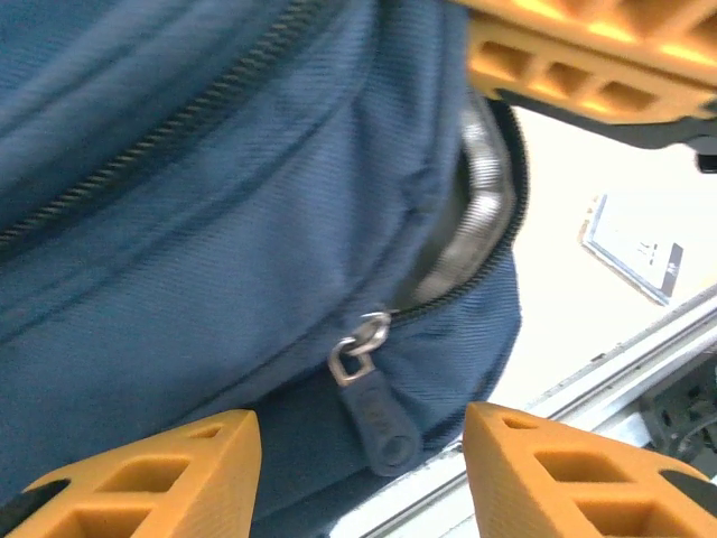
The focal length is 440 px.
What is the distance between pixel (413, 498) and pixel (408, 295), measured point to point, in millimeters? Digits only.
=> 188
Estimate the distance between the camera and pixel (413, 498). Measure in millimeters. Digits only.
=> 240
How far away does pixel (521, 418) sit from the point where this was shot, in millimeters? Digits only.
=> 82
